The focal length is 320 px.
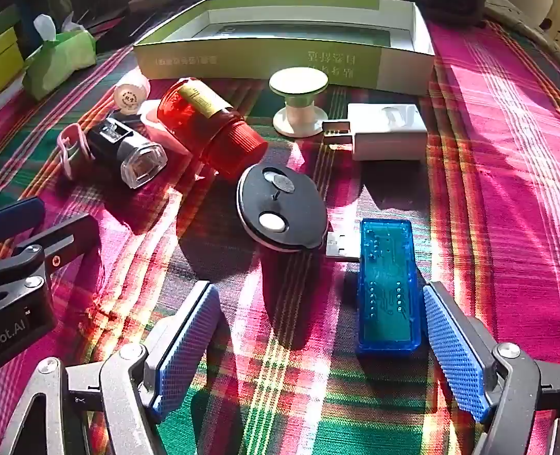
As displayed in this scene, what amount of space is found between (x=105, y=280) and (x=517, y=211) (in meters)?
0.211

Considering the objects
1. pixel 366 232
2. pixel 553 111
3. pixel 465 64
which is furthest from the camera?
pixel 465 64

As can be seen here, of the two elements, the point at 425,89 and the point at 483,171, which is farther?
the point at 425,89

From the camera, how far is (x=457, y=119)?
17.8 centimetres

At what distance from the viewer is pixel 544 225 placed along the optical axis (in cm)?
12.5

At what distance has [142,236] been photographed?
0.483ft

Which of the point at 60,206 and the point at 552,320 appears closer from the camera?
the point at 552,320

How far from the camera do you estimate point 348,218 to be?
0.142m

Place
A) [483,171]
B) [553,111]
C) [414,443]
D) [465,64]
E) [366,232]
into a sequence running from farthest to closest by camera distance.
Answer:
[465,64]
[553,111]
[483,171]
[366,232]
[414,443]

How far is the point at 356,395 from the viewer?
98 mm

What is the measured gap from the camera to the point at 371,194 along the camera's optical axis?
0.149m

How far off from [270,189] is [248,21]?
28.2 cm

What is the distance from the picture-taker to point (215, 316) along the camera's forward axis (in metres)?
0.115

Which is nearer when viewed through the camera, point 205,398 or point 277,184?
point 205,398

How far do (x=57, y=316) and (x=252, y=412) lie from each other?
0.105m

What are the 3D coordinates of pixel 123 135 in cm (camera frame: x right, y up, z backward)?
(-9.2, 5.1, -16.3)

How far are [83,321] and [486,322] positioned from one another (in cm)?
17.5

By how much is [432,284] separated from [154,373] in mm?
93

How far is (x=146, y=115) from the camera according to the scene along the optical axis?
0.596ft

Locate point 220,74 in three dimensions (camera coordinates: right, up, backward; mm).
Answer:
(-49, 118, -224)

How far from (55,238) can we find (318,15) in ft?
1.044

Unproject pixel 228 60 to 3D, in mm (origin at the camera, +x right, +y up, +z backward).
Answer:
(-42, 123, -212)

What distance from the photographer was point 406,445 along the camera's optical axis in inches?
3.30
